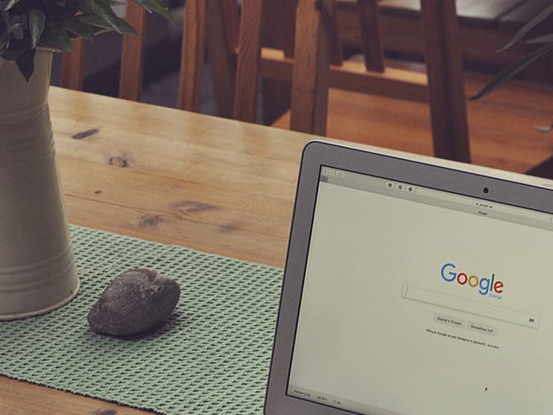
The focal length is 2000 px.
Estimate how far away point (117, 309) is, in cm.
198.4
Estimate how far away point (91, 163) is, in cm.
240.6
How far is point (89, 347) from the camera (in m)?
1.984
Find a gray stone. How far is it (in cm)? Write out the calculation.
Pixel: (134, 303)
Edge pixels: (90, 322), (175, 284)
Apparent span = sqrt((175 - 90)^2 + (322 - 284)^2) = 93 px
Physical span: about 9.4 cm
Depth = focal length * physical span / apparent span = 2000 * 9.4 / 93 = 202.2 cm
